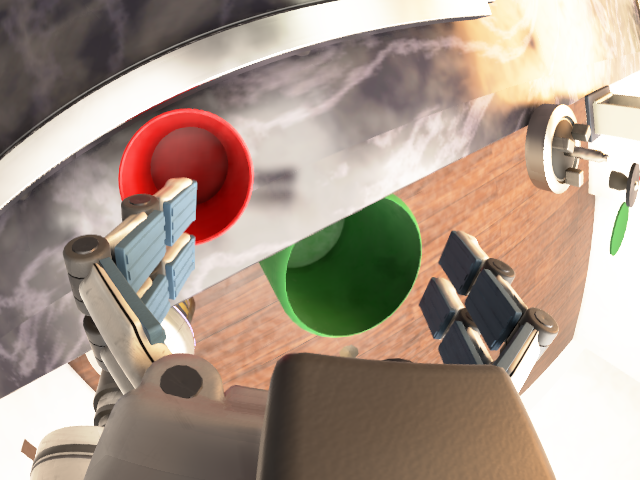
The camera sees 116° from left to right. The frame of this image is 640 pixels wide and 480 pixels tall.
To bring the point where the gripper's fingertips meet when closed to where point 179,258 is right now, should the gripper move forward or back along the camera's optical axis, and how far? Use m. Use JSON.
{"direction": "back", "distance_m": 0.022}

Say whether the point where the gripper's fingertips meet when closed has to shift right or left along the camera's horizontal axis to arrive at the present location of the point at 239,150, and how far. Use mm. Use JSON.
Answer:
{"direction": "left", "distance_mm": 45}

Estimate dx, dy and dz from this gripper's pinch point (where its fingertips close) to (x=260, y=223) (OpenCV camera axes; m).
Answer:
(-0.048, -0.018, 0.106)

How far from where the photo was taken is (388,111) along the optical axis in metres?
0.265

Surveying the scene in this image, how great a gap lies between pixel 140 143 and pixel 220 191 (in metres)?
0.079

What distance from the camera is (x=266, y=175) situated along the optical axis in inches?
9.64

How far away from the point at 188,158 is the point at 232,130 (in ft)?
0.255

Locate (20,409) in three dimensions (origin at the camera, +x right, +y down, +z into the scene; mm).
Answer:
(-1021, 578, 620)

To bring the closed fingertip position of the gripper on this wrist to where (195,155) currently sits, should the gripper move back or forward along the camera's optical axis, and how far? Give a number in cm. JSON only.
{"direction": "forward", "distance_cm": 6.2}

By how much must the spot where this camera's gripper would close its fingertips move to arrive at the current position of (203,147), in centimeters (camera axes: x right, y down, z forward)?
(-8.4, -7.1, 6.2)

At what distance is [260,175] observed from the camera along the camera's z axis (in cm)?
24.3

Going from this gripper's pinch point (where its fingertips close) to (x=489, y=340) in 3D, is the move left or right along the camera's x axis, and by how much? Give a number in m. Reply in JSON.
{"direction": "right", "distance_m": 0.062}

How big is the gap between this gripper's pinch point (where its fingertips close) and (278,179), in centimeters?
11.8

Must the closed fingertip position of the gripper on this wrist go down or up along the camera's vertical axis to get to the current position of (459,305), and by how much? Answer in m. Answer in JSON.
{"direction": "down", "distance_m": 0.027}

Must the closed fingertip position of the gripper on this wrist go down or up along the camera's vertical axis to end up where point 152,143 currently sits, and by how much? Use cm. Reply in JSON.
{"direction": "up", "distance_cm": 6.7}

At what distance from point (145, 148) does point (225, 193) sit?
63 millimetres

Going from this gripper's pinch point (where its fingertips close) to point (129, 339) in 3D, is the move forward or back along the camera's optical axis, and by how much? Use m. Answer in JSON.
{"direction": "back", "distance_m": 0.093}

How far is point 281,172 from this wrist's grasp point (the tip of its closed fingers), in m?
0.119

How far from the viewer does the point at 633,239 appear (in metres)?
1.985

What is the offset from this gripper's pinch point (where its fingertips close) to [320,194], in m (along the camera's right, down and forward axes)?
(0.001, -0.043, 0.117)
